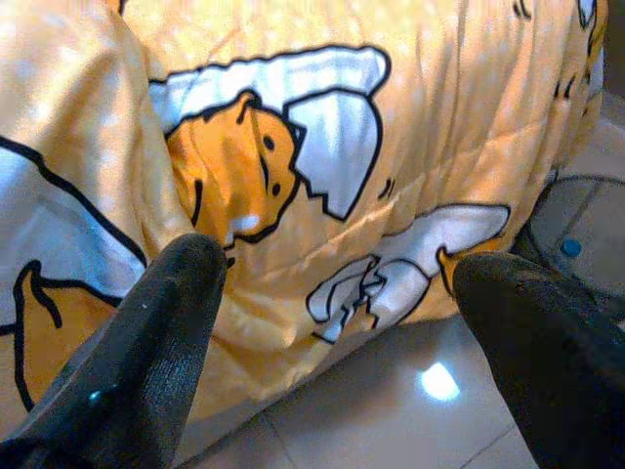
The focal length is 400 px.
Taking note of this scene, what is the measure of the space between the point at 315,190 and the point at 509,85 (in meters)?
0.237

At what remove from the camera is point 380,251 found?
453 mm

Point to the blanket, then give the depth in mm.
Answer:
(322, 116), 320 mm

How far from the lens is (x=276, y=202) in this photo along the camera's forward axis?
0.323 meters

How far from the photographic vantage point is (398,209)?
404 millimetres

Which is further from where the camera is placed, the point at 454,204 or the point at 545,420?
the point at 454,204

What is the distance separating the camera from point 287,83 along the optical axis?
313 millimetres

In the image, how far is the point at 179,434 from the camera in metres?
0.074

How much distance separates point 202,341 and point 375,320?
0.455 metres

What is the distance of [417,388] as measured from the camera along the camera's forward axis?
740mm

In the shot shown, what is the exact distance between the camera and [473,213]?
0.460 meters

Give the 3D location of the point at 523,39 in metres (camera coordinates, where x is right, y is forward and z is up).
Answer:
(0.206, 0.388, 0.190)

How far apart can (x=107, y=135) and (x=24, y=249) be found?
0.084 m

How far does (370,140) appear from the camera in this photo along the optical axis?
339 millimetres

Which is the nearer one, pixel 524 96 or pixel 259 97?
pixel 259 97

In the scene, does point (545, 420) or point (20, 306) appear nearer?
point (545, 420)

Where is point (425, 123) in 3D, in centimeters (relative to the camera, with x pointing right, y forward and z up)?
(10.2, 36.3, 10.0)

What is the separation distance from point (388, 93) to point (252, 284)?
20.2cm
